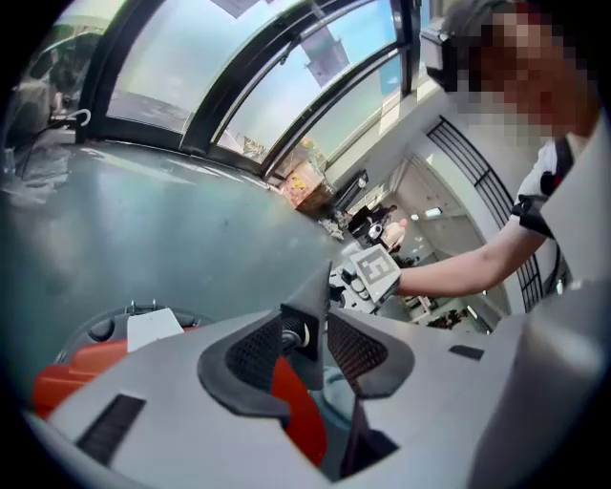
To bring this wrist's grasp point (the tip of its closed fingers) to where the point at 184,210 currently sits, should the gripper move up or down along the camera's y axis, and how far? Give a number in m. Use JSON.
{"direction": "up", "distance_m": 0.202}

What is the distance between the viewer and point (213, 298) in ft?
1.53

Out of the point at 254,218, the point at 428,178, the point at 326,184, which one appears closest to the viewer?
the point at 254,218

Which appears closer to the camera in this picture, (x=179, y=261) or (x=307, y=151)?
(x=179, y=261)

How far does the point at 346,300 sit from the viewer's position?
241mm

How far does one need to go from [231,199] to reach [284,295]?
2.395 ft

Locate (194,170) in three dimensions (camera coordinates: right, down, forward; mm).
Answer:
(-770, -481, 778)

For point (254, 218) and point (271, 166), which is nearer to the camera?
point (254, 218)

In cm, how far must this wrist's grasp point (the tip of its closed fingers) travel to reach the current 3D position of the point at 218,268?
59.6

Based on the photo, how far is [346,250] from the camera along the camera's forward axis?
2.08 metres

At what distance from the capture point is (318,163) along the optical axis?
203.5 cm

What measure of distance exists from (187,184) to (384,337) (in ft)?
3.38

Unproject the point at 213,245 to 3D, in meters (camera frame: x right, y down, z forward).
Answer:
(-0.436, 0.024, 0.602)

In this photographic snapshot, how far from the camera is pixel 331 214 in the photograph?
8.759ft

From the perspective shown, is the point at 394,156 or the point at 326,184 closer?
the point at 326,184

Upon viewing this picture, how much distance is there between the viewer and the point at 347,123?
5.212ft

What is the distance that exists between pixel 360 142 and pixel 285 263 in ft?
7.00

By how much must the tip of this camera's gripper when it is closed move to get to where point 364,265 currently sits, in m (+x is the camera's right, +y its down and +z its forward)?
(0.092, -0.011, 0.131)

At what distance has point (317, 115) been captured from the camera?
115.8cm

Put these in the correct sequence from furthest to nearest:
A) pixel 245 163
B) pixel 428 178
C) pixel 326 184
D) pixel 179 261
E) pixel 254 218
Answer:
pixel 428 178, pixel 326 184, pixel 245 163, pixel 254 218, pixel 179 261

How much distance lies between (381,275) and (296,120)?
1541 millimetres

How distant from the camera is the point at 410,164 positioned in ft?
10.86

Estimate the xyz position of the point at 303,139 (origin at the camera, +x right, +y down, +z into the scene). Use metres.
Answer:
(-0.048, -1.164, 1.463)

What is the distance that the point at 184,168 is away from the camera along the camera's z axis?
0.72 m

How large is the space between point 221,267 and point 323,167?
6.928 feet

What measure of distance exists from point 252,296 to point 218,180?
2.857 feet

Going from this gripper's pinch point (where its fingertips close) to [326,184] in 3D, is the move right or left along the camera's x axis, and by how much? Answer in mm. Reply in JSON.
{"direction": "right", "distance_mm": 224}
